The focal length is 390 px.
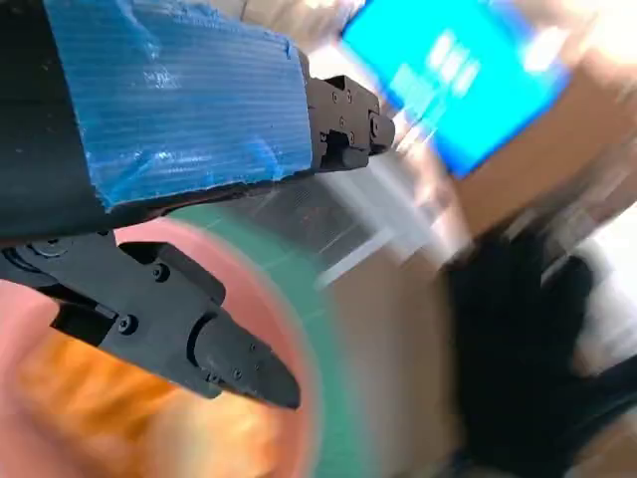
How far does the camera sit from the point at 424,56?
1130 millimetres

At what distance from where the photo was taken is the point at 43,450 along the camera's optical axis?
0.209 metres

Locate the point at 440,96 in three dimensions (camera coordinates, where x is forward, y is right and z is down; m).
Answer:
(1.161, 0.368, -0.434)

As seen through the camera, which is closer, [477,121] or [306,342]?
[306,342]

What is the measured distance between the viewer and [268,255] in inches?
20.50

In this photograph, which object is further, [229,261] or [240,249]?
[240,249]

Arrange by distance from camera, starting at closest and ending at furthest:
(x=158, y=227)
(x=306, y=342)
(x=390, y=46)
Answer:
(x=158, y=227)
(x=306, y=342)
(x=390, y=46)

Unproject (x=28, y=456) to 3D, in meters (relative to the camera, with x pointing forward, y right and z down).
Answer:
(0.203, -0.152, 0.113)

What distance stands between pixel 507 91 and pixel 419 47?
0.288 m

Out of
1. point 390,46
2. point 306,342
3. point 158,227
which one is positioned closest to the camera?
point 158,227

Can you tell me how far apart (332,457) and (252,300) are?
19.8 cm

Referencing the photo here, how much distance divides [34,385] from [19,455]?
3.4 centimetres

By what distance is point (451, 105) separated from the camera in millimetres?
1165

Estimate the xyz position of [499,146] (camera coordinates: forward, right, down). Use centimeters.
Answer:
(119.3, 55.9, -29.1)

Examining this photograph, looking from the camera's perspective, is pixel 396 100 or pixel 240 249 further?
pixel 396 100

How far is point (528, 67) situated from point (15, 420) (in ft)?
4.353

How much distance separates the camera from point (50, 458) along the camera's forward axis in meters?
0.209

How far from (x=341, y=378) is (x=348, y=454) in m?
0.091

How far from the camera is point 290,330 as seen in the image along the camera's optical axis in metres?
0.305

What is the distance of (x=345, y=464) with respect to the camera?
1.291 ft

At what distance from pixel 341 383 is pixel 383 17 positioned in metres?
1.037

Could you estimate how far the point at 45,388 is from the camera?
214 millimetres

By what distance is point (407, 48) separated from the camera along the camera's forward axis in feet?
3.696
